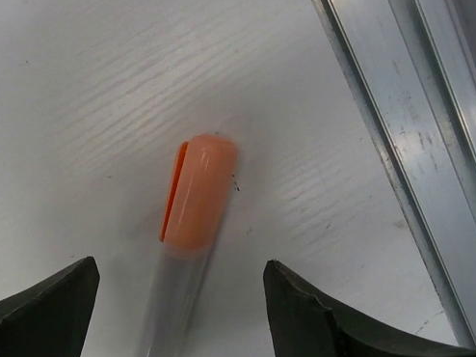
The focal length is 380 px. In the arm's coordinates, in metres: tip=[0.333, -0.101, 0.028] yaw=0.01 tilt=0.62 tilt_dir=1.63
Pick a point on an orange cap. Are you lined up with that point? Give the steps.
Orange cap: pixel (198, 197)
Where the gripper would land if it went straight down: (180, 266)
Offset right in the picture: about 0.007 m
Offset up in the picture: about 0.030 m
Picture right, in the arm's axes = (cos(yaw), sin(yaw)) = (cos(0.01), sin(0.01)) = (1.000, 0.010)
Picture up, in the arm's axes = (-sin(yaw), cos(yaw)) = (-0.010, 1.000)
Move = offset right * picture right + offset up * picture up = 0.007 * (1.000, 0.010) + 0.030 * (-0.010, 1.000) = (0.007, 0.030) m
Target = tip + move = (0.333, -0.101) + (0.007, 0.030) = (0.340, -0.071) m
Length of the move = sqrt(0.007^2 + 0.030^2) = 0.031 m
Lined up (within 0.02 m)? 0.031 >= 0.02, so no
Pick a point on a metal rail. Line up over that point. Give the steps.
Metal rail: pixel (408, 135)
Where the gripper would land if it went straight down: (180, 266)
Offset right in the picture: about 0.091 m
Offset up in the picture: about 0.052 m
Picture right, in the arm's axes = (cos(yaw), sin(yaw)) = (cos(0.01), sin(0.01)) = (1.000, 0.010)
Picture up, in the arm's axes = (-sin(yaw), cos(yaw)) = (-0.010, 1.000)
Move = offset right * picture right + offset up * picture up = 0.091 * (1.000, 0.010) + 0.052 * (-0.010, 1.000) = (0.090, 0.053) m
Target = tip + move = (0.333, -0.101) + (0.090, 0.053) = (0.423, -0.048) m
Length of the move = sqrt(0.090^2 + 0.053^2) = 0.104 m
Already lined up (within 0.02 m)? 0.104 >= 0.02, so no
